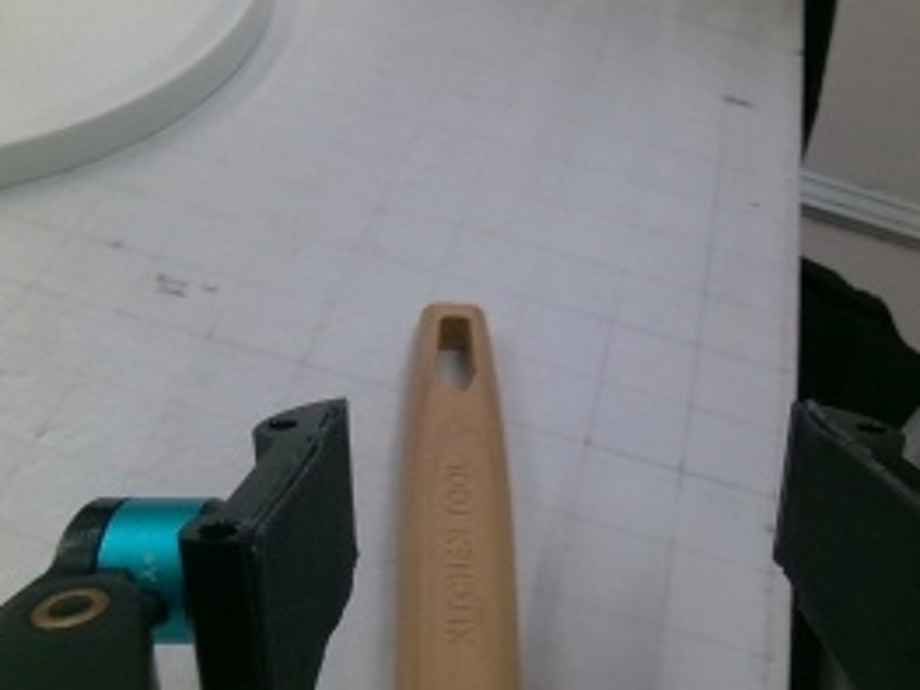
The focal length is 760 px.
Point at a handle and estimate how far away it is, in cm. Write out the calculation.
Pixel: (456, 562)
Endpoints: (400, 572), (512, 572)
Apparent size = 512 − 400 = 112 px
True size ≈ 2.2 cm
Distance from the camera = focal length × true size ÷ apparent size = 760 × 2.2 ÷ 112 = 14.9 cm
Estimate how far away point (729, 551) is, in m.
0.174
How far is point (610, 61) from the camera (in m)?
0.273
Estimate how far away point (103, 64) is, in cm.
22.0
